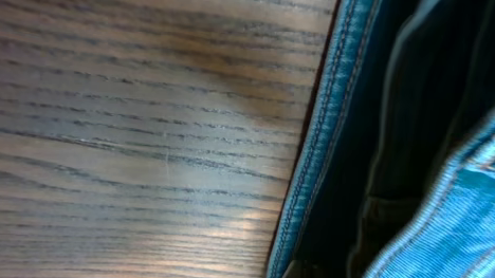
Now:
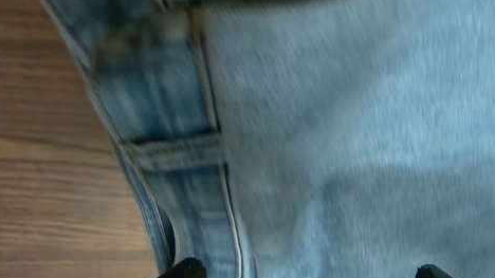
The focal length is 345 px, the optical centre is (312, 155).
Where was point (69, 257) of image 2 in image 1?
out of view
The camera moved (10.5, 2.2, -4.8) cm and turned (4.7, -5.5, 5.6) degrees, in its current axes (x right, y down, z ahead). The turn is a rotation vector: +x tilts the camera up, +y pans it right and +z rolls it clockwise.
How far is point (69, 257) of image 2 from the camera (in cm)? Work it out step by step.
Same point in image 1: out of view, so can't triangulate
Depth ≈ 19.7 cm
